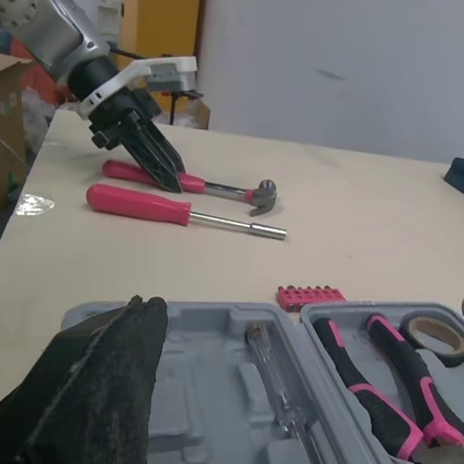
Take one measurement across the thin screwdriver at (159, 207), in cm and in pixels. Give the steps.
True size ~ 17.6 cm
Opposite edges: (87, 195), (284, 229)
Size in the image = sqrt((284 - 87)**2 + (229 - 195)**2) = 200 px
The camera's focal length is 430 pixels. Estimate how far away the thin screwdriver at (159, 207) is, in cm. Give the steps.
Distance = focal length * true size / size in the image = 430 * 17.6 / 200 = 37.8 cm
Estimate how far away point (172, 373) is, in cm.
21.5
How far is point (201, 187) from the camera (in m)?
0.456
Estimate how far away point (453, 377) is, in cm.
25.5
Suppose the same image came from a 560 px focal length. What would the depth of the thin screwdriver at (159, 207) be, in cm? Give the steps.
Distance = focal length * true size / size in the image = 560 * 17.6 / 200 = 49.3 cm
